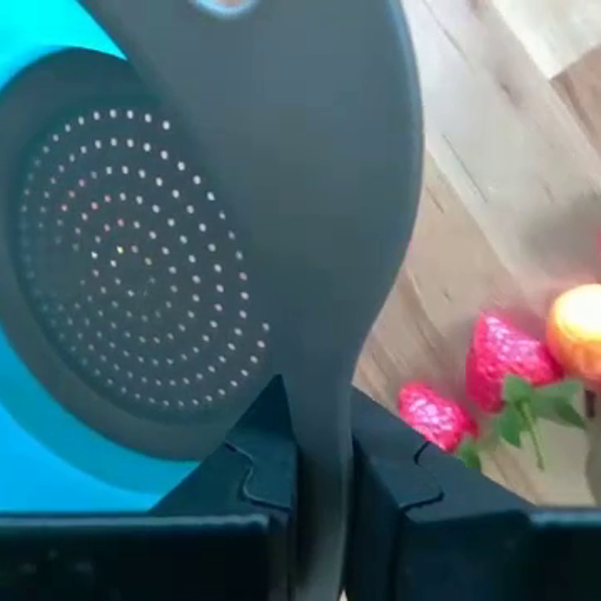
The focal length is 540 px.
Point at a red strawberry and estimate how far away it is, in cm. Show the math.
Location: (506, 353)
Edge pixels: (466, 375), (534, 339)
Size in pixels = sqrt((534 - 466)^2 + (375 - 339)^2) = 77 px
Actual size: about 2.5 cm
Distance from the camera = focal length * actual size / size in pixels = 540 * 2.5 / 77 = 17.5 cm
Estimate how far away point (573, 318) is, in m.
0.17
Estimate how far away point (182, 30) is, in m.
0.06
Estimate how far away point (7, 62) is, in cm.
15.1
